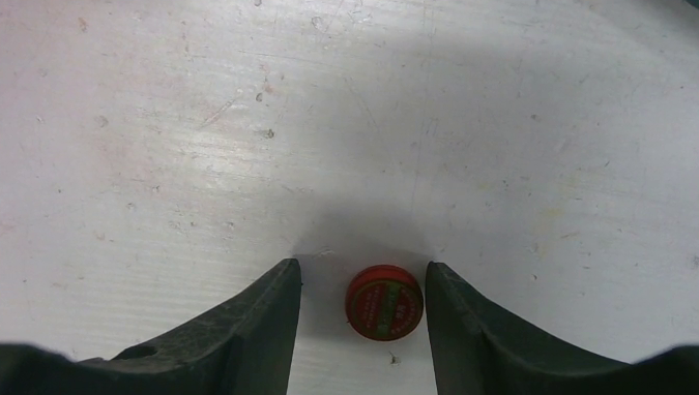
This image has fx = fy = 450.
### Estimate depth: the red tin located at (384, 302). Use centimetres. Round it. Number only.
14

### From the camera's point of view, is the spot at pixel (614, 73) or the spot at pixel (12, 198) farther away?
spot at pixel (12, 198)

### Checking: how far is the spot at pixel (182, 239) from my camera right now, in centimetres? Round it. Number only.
15

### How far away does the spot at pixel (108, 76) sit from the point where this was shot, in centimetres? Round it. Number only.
14

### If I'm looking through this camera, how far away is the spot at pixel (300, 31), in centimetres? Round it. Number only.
13

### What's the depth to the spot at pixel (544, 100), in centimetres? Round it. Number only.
13

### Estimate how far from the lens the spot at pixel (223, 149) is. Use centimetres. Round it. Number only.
14

